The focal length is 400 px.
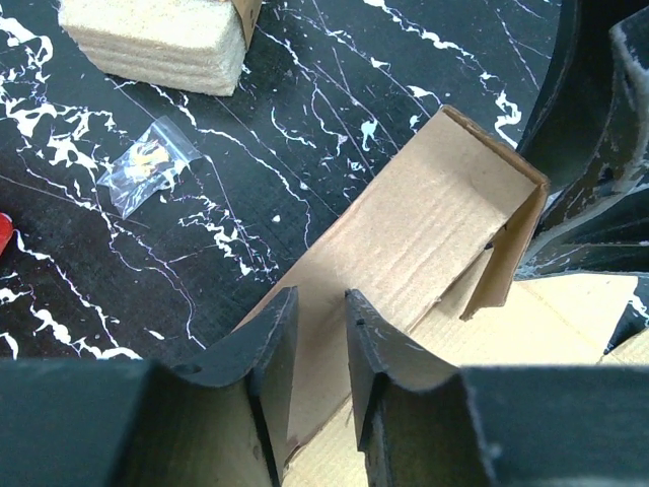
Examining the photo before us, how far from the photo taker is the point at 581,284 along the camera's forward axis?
229 millimetres

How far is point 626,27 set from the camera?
82 millimetres

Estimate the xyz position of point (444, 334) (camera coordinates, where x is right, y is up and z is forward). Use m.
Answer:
(0.070, -0.051, 0.232)

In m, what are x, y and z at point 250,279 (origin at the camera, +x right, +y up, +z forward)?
(-0.046, -0.020, 0.244)

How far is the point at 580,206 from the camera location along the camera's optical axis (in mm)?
122

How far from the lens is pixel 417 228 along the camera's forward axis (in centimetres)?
15.5

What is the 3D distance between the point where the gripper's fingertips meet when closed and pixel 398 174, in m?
0.058

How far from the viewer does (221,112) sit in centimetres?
26.2

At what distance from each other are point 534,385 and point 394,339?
0.061 meters

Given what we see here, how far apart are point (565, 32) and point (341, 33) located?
0.167 meters

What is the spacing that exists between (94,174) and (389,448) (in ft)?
0.884

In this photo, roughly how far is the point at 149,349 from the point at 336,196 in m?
0.149

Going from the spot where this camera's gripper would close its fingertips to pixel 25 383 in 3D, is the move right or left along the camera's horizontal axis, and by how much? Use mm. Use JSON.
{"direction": "left", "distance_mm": 24}

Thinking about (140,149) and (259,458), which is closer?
(259,458)

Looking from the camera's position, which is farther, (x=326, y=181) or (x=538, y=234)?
(x=326, y=181)

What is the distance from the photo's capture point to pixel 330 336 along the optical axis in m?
0.154

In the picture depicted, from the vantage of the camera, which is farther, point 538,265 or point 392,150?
point 392,150

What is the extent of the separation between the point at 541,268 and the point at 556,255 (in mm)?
12

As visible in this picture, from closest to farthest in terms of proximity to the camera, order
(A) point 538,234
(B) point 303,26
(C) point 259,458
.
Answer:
(C) point 259,458, (A) point 538,234, (B) point 303,26

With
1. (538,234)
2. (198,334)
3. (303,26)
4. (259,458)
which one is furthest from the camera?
(303,26)

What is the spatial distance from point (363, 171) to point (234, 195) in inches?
3.28

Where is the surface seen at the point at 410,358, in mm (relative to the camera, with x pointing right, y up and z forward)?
(17, -23, 82)

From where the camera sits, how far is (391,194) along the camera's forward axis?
0.158 meters

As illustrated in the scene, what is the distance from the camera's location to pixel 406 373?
0.237 ft

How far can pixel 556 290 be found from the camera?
231 mm

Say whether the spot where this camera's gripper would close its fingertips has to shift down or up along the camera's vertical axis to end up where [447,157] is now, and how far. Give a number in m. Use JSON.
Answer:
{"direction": "up", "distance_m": 0.055}

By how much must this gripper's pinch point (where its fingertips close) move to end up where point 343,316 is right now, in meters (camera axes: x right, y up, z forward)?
(0.009, -0.007, 0.005)
